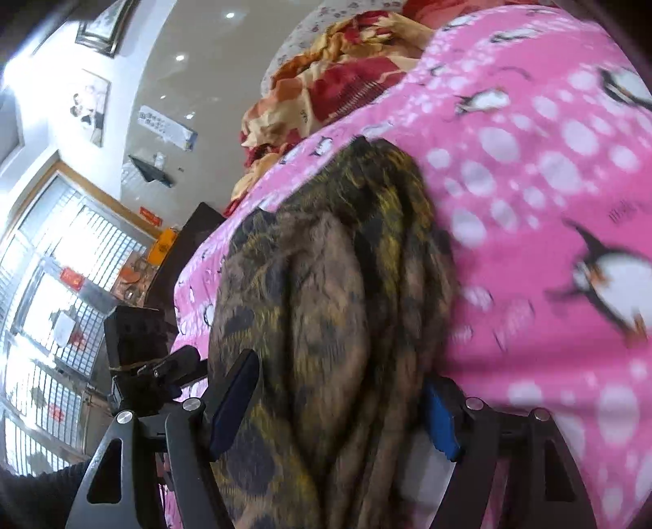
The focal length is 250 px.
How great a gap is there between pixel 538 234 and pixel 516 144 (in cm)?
5.1

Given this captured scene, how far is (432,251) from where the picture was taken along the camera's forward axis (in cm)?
10.9

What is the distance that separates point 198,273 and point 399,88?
47.4cm

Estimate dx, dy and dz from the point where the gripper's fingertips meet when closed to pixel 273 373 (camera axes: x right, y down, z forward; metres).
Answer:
(-0.024, 0.001, -0.026)

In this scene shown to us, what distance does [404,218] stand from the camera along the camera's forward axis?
0.12 meters

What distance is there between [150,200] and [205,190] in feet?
2.40

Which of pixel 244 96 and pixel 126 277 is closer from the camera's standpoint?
pixel 244 96

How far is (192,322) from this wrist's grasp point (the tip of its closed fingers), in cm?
45.7

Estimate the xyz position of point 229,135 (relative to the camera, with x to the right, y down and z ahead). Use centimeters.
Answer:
(-56.7, -88.5, 119.1)

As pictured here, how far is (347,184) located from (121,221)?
9.181 ft

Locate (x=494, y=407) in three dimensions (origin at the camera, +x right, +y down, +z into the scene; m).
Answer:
(0.061, 0.044, 0.068)

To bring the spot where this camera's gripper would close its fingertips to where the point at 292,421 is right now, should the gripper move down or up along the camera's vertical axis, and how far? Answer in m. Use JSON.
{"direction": "down", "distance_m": 0.020}

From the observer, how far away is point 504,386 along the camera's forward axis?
6.9 centimetres

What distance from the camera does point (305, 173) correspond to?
0.30 m

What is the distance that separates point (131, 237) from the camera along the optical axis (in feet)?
6.37

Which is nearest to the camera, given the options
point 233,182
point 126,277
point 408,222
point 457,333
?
point 457,333

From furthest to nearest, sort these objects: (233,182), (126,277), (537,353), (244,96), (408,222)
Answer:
1. (126,277)
2. (233,182)
3. (244,96)
4. (408,222)
5. (537,353)

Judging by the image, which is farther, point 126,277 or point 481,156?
point 126,277

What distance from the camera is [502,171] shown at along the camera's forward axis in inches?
3.63

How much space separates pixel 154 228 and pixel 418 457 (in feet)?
9.06

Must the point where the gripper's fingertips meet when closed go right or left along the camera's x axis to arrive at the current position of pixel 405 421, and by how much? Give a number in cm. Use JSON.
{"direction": "right", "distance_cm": 3.0}

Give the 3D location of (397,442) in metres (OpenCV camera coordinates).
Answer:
(0.027, 0.061, 0.081)

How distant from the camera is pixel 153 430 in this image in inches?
2.32

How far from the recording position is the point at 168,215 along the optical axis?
1909mm

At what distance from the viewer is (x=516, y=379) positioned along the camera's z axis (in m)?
0.07

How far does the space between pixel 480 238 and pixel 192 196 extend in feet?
6.68
